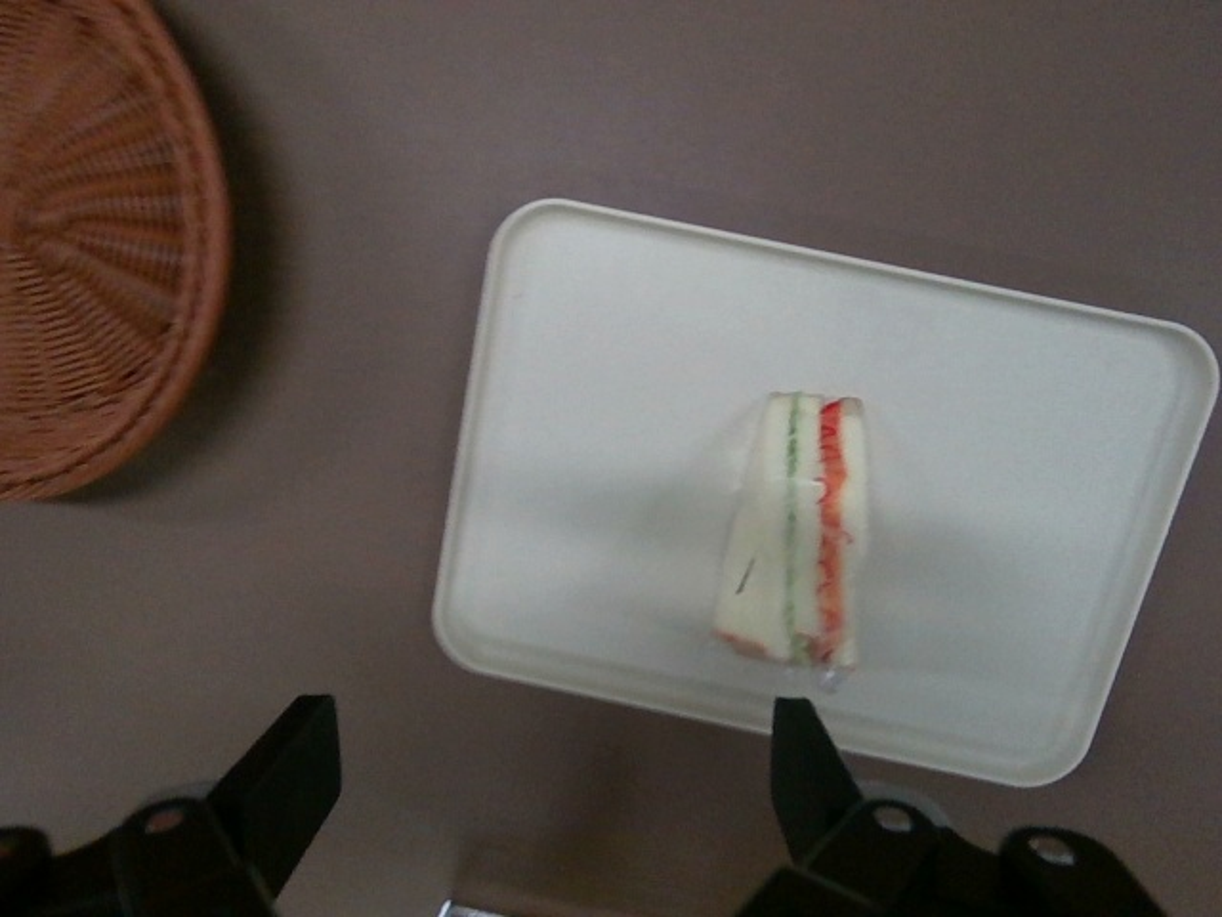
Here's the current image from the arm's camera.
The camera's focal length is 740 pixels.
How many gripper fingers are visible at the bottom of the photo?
Two gripper fingers.
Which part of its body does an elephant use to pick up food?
An elephant uses its trunk to pick up food.
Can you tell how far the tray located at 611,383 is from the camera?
40.0 cm
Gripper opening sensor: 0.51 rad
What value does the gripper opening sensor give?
The gripper opening sensor reads 0.51 rad.
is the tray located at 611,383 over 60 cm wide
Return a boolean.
false
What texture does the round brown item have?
It has a woven texture, with strands radiating out from the middle.
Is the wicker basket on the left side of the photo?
Yes, the wicker basket is on the left side.
